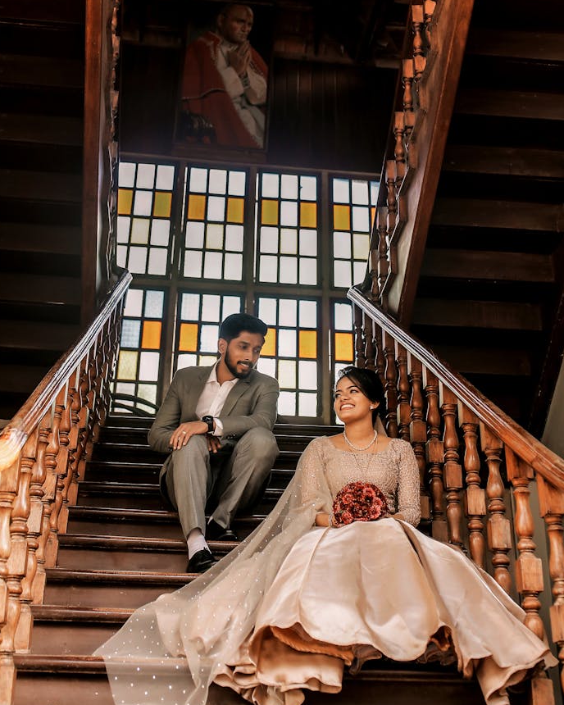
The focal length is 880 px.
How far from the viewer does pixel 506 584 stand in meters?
3.06

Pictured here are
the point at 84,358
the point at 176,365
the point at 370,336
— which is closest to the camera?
the point at 84,358

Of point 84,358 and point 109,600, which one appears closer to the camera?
point 109,600

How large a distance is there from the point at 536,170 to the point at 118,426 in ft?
9.52

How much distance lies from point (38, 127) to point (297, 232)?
304 centimetres

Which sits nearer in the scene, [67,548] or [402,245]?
[67,548]

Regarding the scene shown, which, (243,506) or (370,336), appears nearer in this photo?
(243,506)

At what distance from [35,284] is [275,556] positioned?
2.76 m

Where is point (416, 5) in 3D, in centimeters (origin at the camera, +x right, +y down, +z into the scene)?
(70, -182, 461)

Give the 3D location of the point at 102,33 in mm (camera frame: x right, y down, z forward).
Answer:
(-880, -1562, 4304)

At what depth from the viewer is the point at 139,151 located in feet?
24.7

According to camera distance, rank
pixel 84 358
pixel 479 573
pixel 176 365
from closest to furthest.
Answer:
pixel 479 573 < pixel 84 358 < pixel 176 365

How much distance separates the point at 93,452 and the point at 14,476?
213cm

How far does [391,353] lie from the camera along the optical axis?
4.75 metres

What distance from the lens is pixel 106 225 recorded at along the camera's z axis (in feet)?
16.6

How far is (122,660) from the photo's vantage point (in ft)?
8.99

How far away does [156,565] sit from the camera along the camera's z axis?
367 centimetres

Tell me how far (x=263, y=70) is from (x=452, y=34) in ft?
13.4

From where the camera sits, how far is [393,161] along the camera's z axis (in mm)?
5079

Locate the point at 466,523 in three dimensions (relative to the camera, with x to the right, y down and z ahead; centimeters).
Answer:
(104, 97, 498)

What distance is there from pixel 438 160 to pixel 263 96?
3.85m

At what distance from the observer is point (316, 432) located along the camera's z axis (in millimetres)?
5540

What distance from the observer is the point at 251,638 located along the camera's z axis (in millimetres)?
2623
